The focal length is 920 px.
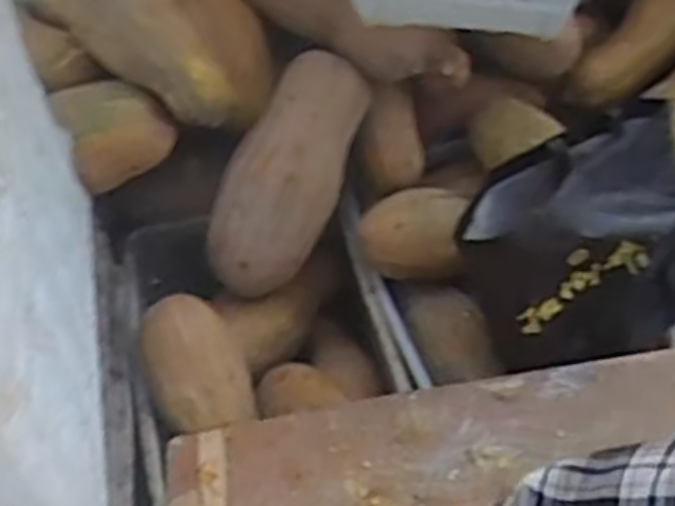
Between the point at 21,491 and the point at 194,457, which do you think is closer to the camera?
the point at 21,491

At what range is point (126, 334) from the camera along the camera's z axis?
1.36m

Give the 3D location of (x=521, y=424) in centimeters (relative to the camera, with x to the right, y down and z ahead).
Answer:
(24.0, 22.4, 120.2)

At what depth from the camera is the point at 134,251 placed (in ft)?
4.92

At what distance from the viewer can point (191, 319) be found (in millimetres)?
1281

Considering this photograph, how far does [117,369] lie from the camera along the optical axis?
1.31 m

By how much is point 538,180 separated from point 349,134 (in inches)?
11.84

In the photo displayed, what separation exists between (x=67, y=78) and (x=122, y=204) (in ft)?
0.86

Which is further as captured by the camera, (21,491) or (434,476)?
(434,476)

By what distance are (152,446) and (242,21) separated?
59.7 centimetres

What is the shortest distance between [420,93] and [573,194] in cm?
33.5

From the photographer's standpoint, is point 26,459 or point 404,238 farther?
point 404,238

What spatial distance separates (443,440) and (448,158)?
0.49m

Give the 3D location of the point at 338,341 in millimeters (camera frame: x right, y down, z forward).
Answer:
(1, 143, 1495)

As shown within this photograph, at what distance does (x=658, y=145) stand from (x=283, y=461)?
2.123 ft

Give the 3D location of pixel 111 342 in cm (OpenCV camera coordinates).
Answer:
(-31.8, 12.6, 130.3)

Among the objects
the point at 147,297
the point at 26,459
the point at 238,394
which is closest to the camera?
the point at 26,459

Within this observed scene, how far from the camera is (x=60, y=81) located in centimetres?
139.5

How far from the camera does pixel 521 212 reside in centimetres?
112.1

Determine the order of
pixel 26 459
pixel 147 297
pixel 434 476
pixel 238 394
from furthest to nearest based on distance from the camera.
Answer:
1. pixel 147 297
2. pixel 238 394
3. pixel 434 476
4. pixel 26 459

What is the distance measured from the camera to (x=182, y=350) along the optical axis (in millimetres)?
1273

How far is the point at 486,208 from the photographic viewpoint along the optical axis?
45.88 inches

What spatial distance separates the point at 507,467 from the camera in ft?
3.83
